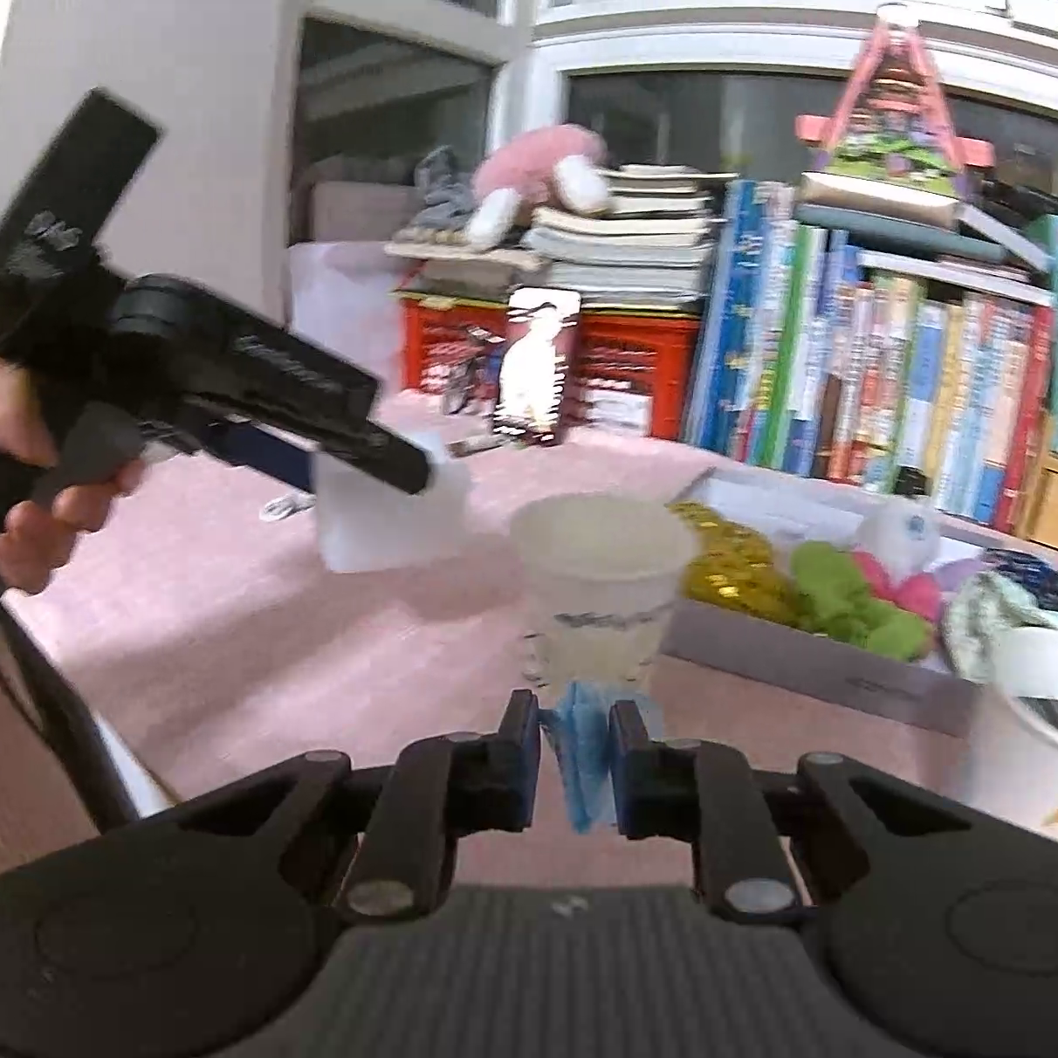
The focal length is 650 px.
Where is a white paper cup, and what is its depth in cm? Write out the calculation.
Location: (587, 629)
Edge pixels: (526, 593), (678, 588)
Size in pixels = √((678 − 526)² + (593 − 588)²) = 152 px
Actual size ≈ 5.6 cm
Depth = focal length × actual size / size in pixels = 650 × 5.6 / 152 = 23.9 cm
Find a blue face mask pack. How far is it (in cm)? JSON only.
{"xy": [577, 724], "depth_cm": 12.8}
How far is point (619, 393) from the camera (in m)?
0.676
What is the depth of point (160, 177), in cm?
43.7
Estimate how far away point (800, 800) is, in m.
0.081
